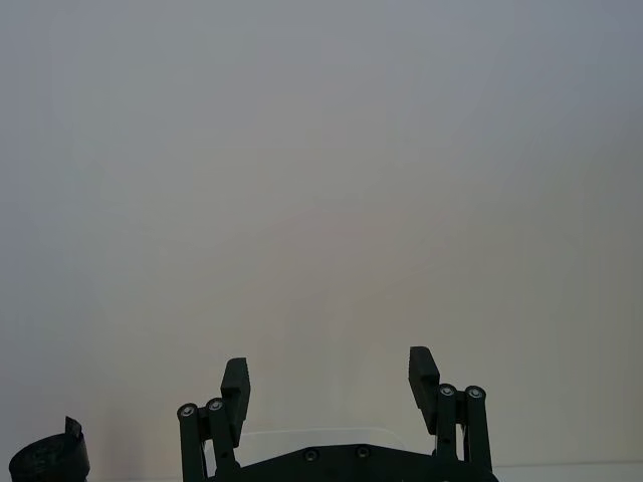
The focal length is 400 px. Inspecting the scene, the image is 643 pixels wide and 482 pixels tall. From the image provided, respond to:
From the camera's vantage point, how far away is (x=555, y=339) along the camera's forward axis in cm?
45.0

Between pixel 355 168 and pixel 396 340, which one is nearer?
pixel 355 168

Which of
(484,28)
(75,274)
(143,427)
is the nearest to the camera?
(484,28)

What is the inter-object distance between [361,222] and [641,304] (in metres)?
0.335

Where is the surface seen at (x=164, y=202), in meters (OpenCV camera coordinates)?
(-0.150, -0.038, 0.384)

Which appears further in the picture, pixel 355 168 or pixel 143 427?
pixel 143 427

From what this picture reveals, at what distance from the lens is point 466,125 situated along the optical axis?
0.374 metres

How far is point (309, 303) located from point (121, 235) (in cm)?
20.3

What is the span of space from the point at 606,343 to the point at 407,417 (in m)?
0.246

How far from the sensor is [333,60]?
1.159 ft

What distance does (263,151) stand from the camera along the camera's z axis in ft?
1.228

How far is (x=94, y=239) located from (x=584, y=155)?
492 mm

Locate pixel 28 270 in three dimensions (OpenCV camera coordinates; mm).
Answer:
(-294, 29, 397)

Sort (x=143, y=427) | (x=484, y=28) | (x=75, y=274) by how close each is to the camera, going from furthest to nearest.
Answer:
(x=143, y=427), (x=75, y=274), (x=484, y=28)

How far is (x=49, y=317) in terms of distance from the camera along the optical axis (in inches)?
16.25

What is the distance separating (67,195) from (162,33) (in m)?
0.176

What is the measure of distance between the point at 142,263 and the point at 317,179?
0.198 meters

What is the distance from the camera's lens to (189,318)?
421mm

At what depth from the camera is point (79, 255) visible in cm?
39.6

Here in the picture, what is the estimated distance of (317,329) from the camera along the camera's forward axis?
432mm

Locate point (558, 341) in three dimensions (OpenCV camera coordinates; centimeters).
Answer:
(27.5, 11.5, 45.1)

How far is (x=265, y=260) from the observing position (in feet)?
1.333

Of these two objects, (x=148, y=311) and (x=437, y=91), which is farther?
(x=148, y=311)
